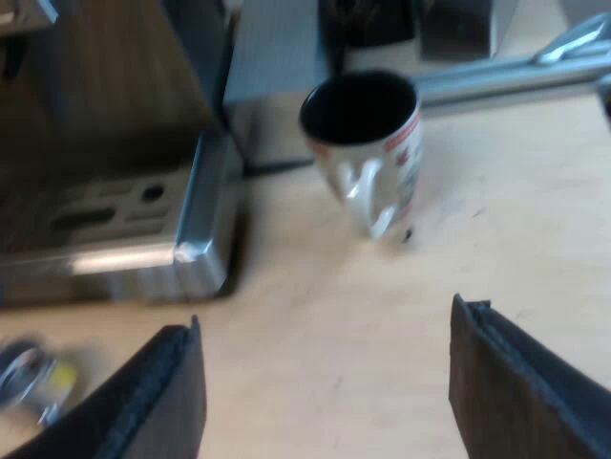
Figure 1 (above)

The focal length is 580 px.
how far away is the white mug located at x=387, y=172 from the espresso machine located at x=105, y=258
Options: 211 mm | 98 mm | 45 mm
211 mm
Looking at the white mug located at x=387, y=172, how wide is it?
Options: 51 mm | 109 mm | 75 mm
75 mm
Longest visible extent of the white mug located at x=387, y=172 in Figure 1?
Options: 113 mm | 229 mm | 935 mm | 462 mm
113 mm
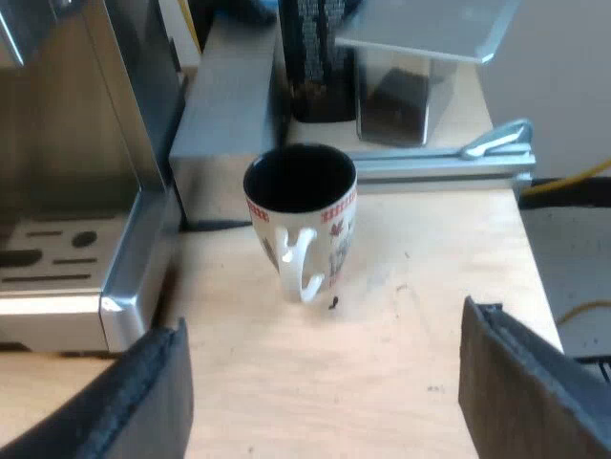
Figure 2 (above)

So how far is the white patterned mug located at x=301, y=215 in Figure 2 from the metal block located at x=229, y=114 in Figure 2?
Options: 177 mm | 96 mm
177 mm
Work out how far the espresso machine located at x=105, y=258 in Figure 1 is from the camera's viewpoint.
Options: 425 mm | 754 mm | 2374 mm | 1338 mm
425 mm
